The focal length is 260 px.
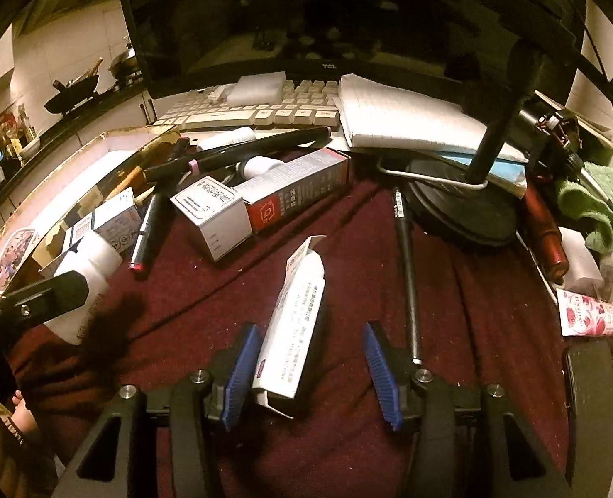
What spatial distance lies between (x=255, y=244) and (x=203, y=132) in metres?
0.218

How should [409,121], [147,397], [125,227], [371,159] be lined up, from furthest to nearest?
1. [371,159]
2. [409,121]
3. [125,227]
4. [147,397]

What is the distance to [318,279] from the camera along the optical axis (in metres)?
0.113

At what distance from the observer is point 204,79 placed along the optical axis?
337mm

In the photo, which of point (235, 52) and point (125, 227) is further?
point (235, 52)

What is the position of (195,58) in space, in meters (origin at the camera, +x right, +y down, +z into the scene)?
(-0.181, -0.312, 0.303)

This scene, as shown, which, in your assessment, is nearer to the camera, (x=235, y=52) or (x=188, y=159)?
(x=188, y=159)

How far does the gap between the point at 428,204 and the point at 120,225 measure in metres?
0.224

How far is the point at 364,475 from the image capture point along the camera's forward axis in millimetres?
75

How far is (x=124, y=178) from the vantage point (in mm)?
208

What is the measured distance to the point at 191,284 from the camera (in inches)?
5.82

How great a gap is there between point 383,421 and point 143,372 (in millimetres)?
127

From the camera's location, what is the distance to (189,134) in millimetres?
293

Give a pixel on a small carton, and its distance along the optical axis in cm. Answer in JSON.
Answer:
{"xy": [291, 331], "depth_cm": 9.7}

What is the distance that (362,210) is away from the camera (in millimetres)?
186

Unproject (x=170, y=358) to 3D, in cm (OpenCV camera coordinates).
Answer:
(-7.4, 5.8, 11.5)

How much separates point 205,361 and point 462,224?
0.577ft

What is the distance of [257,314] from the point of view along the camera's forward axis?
13.3cm
